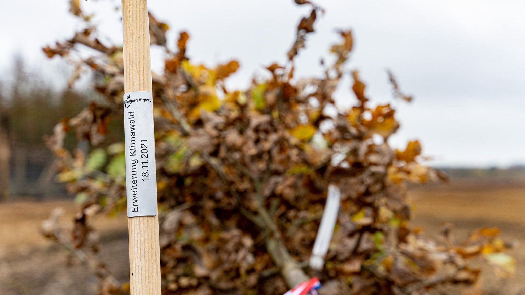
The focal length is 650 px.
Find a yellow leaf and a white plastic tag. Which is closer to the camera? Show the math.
Yellow leaf: at (502, 262), depth: about 153.8 cm
White plastic tag: at (139, 154), depth: about 96.8 cm
Depths: 96.8 < 153.8
Closer: white plastic tag
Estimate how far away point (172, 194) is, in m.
1.698
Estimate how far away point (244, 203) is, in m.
1.619
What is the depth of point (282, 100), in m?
1.536
